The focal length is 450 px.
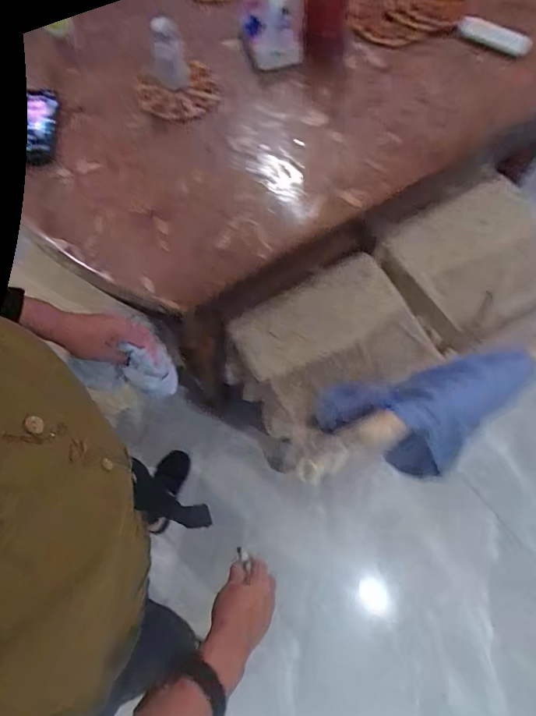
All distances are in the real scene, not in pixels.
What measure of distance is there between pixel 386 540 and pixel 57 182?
4.028 feet

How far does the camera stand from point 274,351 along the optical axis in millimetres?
1073

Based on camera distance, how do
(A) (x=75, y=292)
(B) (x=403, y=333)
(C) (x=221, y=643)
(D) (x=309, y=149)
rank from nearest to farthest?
(C) (x=221, y=643), (A) (x=75, y=292), (D) (x=309, y=149), (B) (x=403, y=333)

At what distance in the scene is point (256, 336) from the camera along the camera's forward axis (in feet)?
3.531

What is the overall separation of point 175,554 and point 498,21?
146.1cm

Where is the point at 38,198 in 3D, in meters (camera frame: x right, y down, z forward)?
(-0.404, -0.281, 0.799)

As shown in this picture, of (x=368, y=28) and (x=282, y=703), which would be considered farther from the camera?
(x=282, y=703)

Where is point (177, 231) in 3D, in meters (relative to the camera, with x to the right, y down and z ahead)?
(-0.157, -0.220, 0.787)

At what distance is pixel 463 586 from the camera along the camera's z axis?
4.232ft

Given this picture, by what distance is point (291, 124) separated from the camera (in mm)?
872

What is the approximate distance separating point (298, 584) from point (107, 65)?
135.6 cm

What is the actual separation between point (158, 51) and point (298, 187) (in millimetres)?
375

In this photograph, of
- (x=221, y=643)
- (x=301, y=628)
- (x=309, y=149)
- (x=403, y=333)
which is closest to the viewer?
(x=221, y=643)

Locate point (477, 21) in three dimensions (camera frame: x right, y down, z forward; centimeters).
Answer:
(41.5, -66.4, 89.6)

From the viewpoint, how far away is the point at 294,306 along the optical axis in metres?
1.127

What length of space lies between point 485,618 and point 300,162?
130.3cm

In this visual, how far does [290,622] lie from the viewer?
4.122 feet

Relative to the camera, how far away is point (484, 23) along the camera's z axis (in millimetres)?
888

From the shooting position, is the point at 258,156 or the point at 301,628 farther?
the point at 301,628

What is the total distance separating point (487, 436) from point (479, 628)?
20.80 inches

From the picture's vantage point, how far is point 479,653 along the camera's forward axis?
4.034ft

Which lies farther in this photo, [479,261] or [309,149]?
[479,261]

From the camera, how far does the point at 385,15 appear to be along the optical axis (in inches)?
38.04
